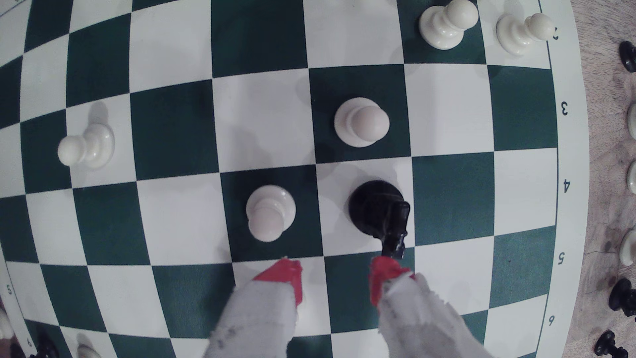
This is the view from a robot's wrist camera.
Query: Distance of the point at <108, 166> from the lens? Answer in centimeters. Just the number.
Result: 15
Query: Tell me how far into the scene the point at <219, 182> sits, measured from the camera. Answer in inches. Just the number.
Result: 6
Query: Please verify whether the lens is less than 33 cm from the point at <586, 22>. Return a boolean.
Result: true
